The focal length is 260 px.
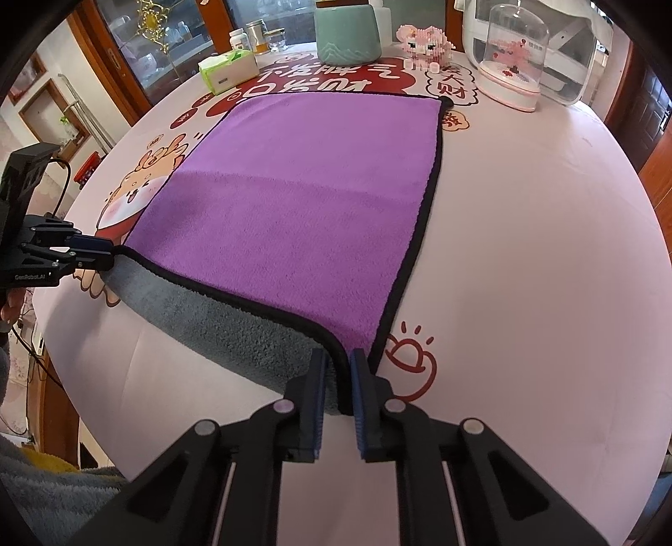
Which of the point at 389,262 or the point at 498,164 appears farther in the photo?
the point at 498,164

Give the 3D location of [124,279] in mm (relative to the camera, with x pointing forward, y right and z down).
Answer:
(180, -199, -9)

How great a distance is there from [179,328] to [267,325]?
0.220ft

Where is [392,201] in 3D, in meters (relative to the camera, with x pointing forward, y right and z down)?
(0.183, 0.042, -0.066)

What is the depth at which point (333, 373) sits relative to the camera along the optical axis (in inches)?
4.71

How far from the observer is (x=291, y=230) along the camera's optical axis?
0.604 feet

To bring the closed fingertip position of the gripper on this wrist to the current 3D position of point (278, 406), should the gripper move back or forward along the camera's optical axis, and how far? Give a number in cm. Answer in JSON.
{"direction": "back", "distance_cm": 5.5}

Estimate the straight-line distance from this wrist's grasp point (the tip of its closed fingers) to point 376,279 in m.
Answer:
0.058

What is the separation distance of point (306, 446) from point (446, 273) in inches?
5.49

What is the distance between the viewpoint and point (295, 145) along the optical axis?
0.224 meters

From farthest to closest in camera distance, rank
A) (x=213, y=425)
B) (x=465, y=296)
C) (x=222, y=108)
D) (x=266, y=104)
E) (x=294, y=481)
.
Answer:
(x=222, y=108), (x=266, y=104), (x=465, y=296), (x=294, y=481), (x=213, y=425)

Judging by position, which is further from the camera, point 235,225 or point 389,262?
point 235,225

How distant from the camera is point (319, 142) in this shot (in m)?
0.221

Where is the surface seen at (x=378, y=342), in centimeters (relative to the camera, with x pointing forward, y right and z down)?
(14.7, 2.4, 3.1)

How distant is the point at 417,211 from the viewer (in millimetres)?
177

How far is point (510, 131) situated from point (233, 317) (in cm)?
34.8

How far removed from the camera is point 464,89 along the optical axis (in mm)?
259

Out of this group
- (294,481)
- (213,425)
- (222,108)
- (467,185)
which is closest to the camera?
(213,425)

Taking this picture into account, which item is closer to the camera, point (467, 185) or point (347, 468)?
point (347, 468)

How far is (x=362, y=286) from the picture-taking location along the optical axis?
161 mm

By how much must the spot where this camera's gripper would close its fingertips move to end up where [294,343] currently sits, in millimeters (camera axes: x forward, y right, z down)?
(2, -23, -8)

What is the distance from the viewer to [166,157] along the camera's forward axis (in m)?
0.281

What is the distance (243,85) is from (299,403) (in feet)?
1.718

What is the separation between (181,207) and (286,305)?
16.6cm

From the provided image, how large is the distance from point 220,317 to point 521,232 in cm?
22.9

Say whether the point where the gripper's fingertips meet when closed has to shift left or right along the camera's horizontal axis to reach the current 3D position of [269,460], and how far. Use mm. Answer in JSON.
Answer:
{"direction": "left", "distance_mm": 18}

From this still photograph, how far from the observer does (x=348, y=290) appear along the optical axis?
0.161 m
